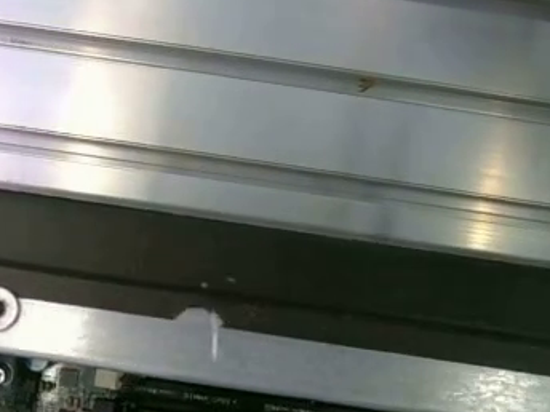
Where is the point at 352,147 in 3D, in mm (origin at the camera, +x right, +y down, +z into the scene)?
(31, -23, 263)

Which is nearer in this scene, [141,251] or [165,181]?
[141,251]

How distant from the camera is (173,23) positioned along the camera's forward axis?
25.9 cm

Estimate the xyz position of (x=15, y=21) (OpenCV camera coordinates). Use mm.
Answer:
(-104, -74, 254)

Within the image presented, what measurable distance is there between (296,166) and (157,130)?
5.8 centimetres

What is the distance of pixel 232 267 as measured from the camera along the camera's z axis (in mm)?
71

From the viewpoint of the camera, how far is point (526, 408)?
2.89 inches

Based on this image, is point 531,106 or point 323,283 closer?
point 323,283

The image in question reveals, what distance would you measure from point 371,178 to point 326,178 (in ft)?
0.059

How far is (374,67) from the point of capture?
0.869 ft

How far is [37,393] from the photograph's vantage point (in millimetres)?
213

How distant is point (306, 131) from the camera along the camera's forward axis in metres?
0.262

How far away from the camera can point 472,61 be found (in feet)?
0.880

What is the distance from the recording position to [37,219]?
0.230 ft

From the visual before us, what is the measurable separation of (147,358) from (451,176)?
21.5cm

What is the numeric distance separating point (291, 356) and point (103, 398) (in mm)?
148

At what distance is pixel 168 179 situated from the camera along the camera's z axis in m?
0.257

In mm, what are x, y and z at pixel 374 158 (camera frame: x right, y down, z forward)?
(40, -18, 263)

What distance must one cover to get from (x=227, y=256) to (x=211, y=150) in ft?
0.623

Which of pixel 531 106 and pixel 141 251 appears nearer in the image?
pixel 141 251

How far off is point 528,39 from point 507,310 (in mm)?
225
